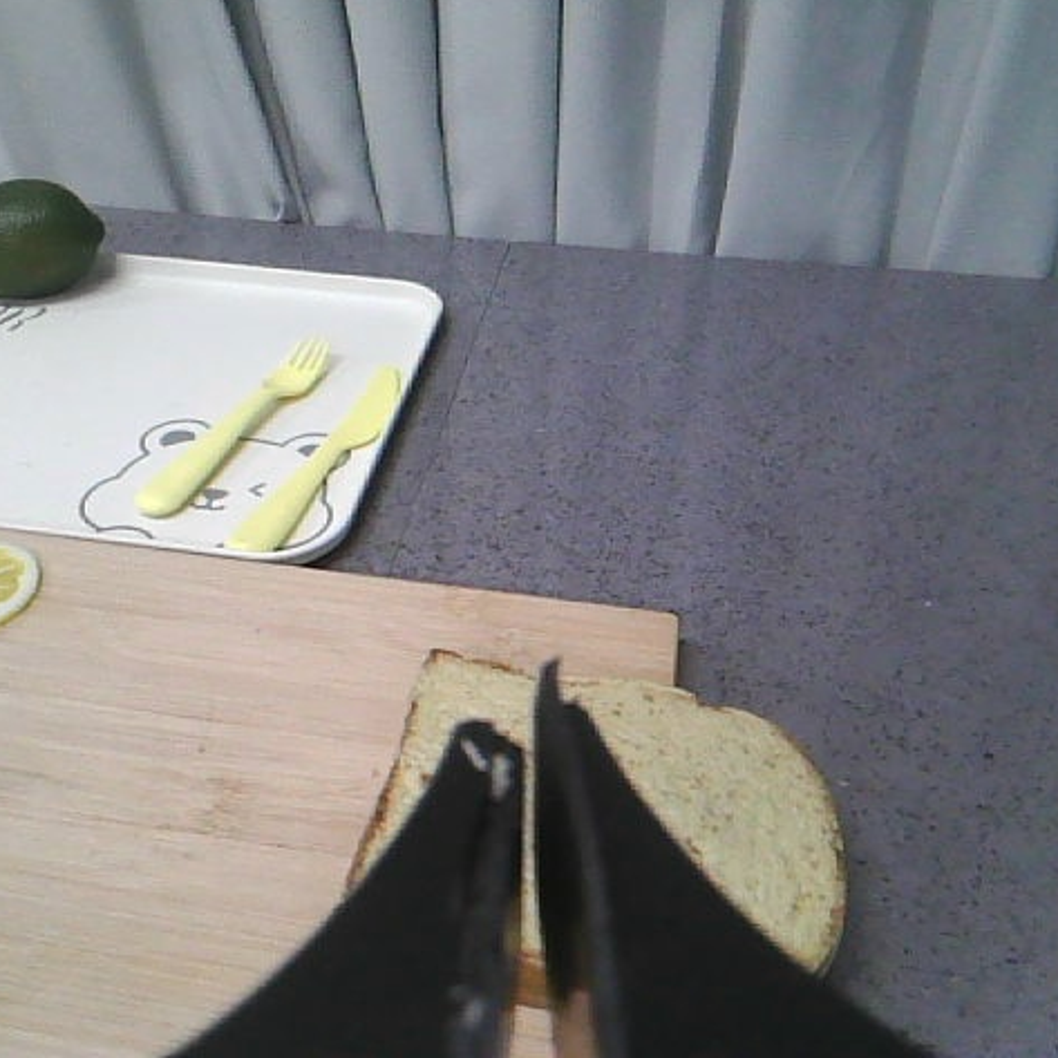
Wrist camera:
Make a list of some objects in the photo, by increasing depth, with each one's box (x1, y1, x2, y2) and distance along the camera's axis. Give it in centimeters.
bread slice: [349, 651, 846, 1004]; 34.7 cm
yellow knife: [226, 367, 400, 552]; 49.4 cm
yellow fork: [134, 338, 329, 517]; 50.4 cm

